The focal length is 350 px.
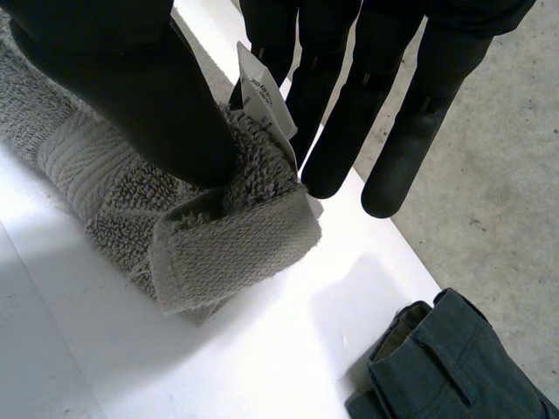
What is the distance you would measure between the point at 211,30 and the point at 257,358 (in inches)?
16.92

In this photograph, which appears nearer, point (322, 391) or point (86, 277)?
point (86, 277)

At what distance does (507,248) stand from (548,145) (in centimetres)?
16.1

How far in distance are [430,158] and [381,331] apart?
1.124 feet

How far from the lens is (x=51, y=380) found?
123mm

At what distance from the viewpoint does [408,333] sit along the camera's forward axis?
30.7 cm

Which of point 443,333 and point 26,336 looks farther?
point 443,333

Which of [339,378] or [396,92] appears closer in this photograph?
[339,378]

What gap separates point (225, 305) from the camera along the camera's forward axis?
0.666 feet

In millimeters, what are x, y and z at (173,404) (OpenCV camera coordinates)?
(-45, 86, 149)

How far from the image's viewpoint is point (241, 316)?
20.7 cm

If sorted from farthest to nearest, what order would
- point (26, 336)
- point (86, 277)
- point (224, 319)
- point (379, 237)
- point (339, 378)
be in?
point (379, 237) > point (339, 378) > point (224, 319) > point (86, 277) > point (26, 336)

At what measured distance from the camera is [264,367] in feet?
0.646

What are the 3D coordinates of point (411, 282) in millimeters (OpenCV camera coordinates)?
(190, 107, 482)

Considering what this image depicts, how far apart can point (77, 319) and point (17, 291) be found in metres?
0.024

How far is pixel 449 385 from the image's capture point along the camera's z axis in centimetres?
22.2

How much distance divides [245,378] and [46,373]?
95 millimetres

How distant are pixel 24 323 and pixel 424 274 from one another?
1.819 feet

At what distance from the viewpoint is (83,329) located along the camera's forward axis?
14.0cm

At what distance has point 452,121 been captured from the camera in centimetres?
53.6

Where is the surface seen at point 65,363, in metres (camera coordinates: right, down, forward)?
(-0.080, 0.060, 0.129)

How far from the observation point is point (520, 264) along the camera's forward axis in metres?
0.524

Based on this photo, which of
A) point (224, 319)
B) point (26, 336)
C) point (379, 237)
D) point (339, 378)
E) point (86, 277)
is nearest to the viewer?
point (26, 336)
